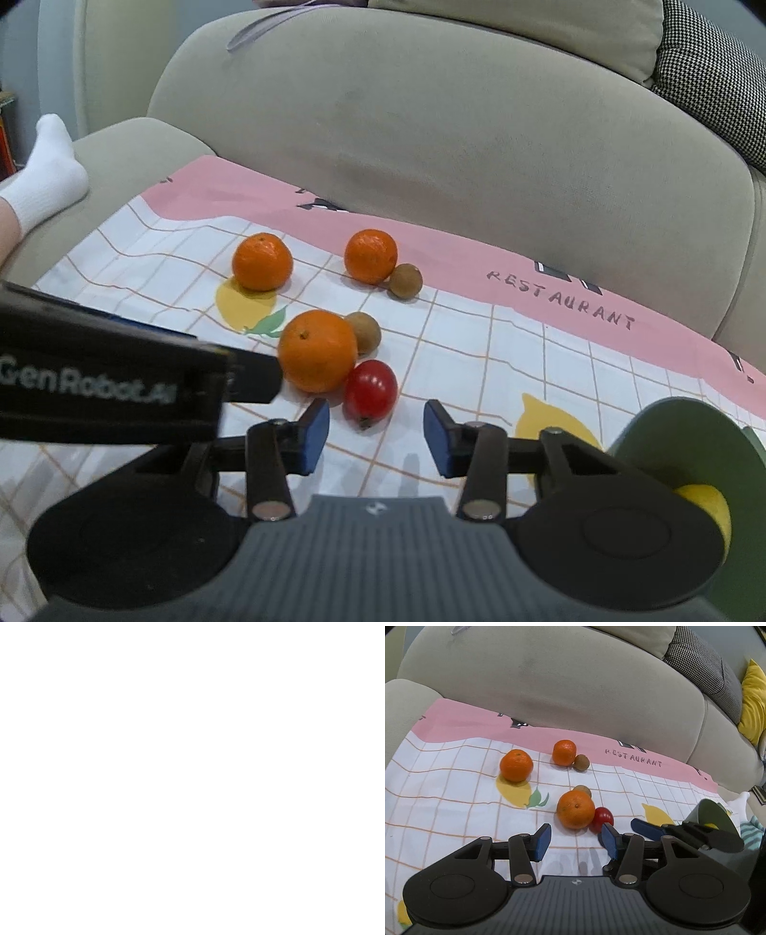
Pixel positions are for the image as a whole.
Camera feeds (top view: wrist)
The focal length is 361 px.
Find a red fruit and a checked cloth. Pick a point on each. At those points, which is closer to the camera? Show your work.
Red fruit: pixel (370, 393), depth ≈ 18.8 cm
Checked cloth: pixel (502, 363), depth ≈ 24.2 cm
Comparison: 18.8 < 24.2
Closer: red fruit
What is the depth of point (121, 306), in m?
0.239
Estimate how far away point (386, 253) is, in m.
0.279
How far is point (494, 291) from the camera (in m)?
0.312
